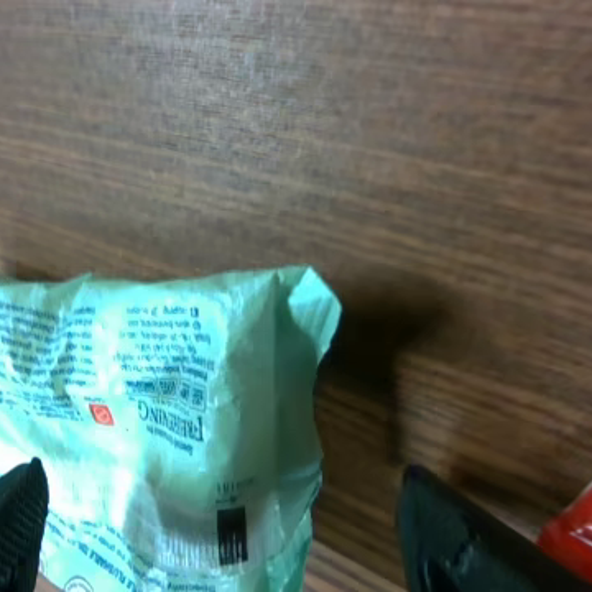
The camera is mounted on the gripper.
If this image were displayed normally, would the pale green packet seen at <137, 380> show up on the left or right half?
left
After a top-bottom mirror of this image, would the pale green packet seen at <137, 380> sit in the left or right half?
left
